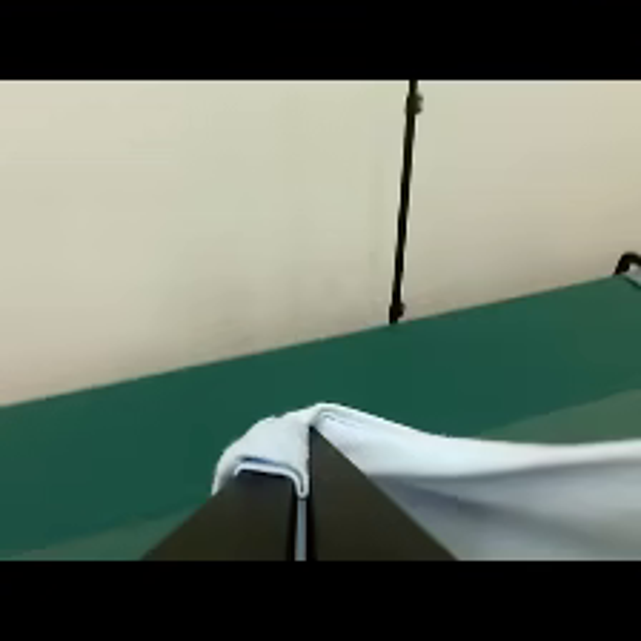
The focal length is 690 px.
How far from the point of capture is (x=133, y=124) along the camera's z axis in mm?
600
